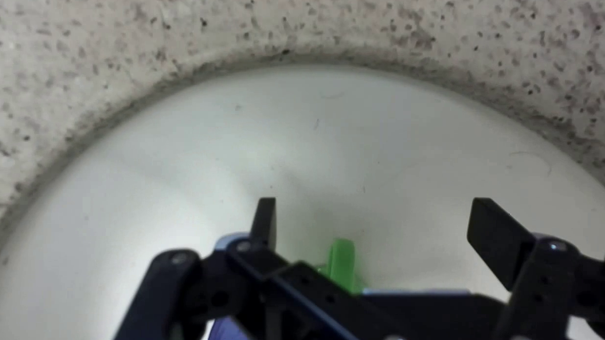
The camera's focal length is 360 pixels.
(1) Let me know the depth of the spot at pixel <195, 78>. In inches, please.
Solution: 5.8
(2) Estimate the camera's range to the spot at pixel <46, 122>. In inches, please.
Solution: 5.4
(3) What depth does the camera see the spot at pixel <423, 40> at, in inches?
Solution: 5.8
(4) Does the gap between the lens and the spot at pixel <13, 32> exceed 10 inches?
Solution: Nope
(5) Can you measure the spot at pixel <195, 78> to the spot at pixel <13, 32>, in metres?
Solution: 0.069
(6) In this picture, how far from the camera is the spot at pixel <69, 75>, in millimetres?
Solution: 138
